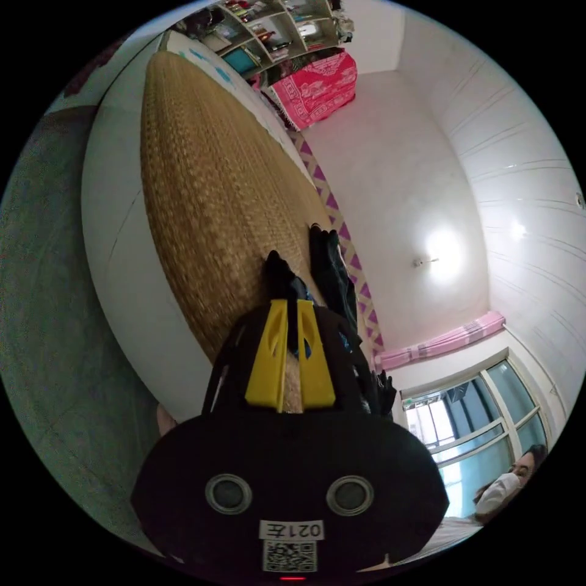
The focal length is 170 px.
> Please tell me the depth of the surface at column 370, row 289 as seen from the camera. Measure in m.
2.32m
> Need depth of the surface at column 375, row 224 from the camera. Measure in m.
1.95m
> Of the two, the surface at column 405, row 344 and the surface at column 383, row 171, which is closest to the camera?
The surface at column 383, row 171
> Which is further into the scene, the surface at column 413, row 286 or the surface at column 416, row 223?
The surface at column 413, row 286
